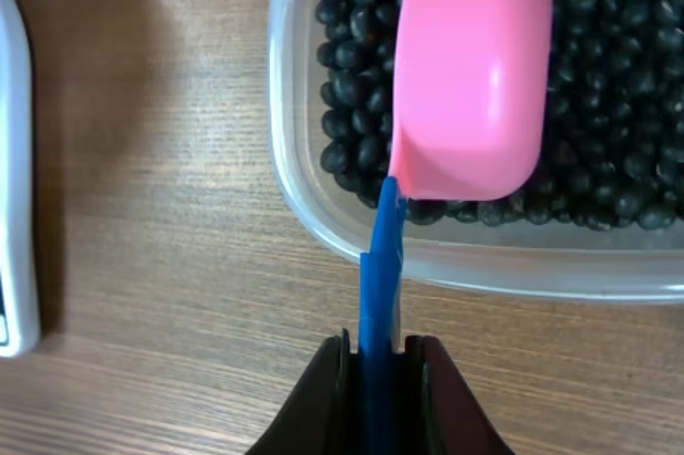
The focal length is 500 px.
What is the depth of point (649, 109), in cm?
15.8
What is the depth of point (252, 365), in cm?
23.0
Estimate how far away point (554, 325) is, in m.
0.193
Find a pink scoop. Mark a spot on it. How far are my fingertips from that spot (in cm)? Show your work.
Where the fingertips would meet: pixel (383, 362), depth: about 9.5 cm
Pink scoop: pixel (476, 11), depth: about 12.1 cm
Forward = object depth - fingertip depth = 12.1 - 9.5 = 2.6 cm
Right of the fingertips: about 2.3 cm
Down from the fingertips: about -7.6 cm
Total distance = sqrt(forward^2 + right^2 + down^2) = sqrt(2.6^2 + 2.3^2 + (-7.6)^2) = 8.4 cm
